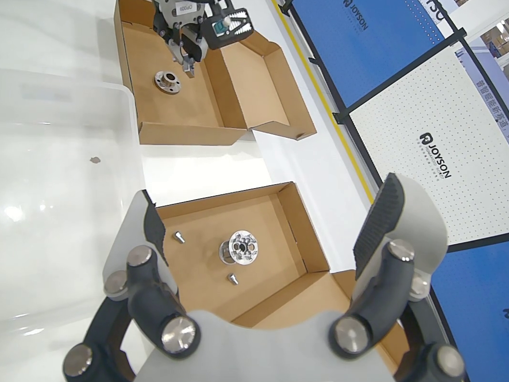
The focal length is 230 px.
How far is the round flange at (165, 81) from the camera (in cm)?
45.2
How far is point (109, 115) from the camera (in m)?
0.367
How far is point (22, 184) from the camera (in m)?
0.282
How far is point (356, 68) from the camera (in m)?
2.059
